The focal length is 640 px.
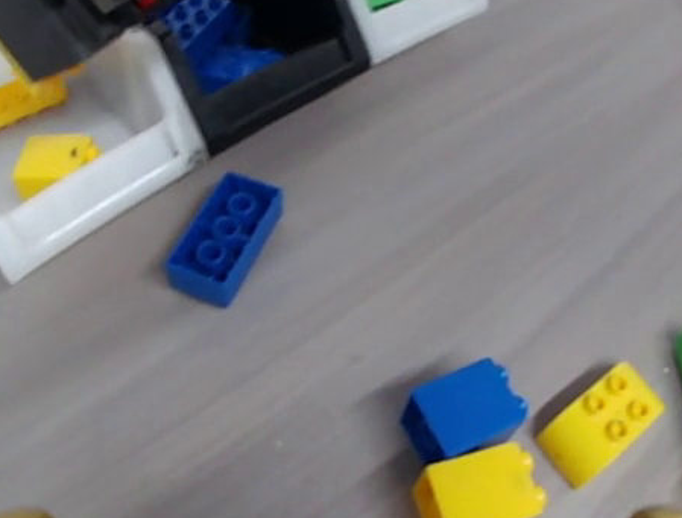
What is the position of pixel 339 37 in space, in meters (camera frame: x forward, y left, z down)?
(0.361, 0.000, -0.130)

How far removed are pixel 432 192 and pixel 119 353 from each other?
18.8cm

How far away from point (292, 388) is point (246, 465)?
42 millimetres

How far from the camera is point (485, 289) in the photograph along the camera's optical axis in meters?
0.32

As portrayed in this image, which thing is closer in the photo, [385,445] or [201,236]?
[385,445]

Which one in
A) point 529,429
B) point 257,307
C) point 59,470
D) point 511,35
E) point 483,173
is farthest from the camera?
point 511,35

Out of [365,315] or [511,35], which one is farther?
[511,35]

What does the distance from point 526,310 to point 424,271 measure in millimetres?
56

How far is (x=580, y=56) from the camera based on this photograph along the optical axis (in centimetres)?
45.4

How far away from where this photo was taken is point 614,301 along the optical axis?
12.52 inches

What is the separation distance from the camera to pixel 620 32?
0.49m

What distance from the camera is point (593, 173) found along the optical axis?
0.37 m

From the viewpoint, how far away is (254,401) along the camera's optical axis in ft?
0.89

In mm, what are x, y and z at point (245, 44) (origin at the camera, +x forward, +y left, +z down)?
(407, 63, -143)

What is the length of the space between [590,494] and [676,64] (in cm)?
38.9

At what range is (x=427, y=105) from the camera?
39.9 centimetres

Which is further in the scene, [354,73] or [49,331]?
[354,73]

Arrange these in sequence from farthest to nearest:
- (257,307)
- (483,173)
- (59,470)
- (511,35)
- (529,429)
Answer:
(511,35) → (483,173) → (257,307) → (529,429) → (59,470)

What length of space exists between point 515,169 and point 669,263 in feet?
0.36

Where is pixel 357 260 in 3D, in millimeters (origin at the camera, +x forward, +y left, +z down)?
(323, -9, 1)

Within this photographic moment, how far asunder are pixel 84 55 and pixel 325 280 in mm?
164

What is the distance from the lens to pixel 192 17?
14.23 inches

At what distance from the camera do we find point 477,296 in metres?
0.31
